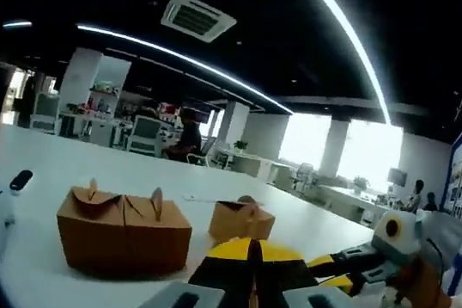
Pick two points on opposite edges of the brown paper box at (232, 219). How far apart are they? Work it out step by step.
Real span ≈ 13.8 cm
Edges: (210, 222), (273, 215)
Apparent span = √((273 − 210)² + (222 − 215)²) = 63 px
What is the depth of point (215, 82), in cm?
496.5
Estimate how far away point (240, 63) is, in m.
3.512
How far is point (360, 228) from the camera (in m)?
0.710
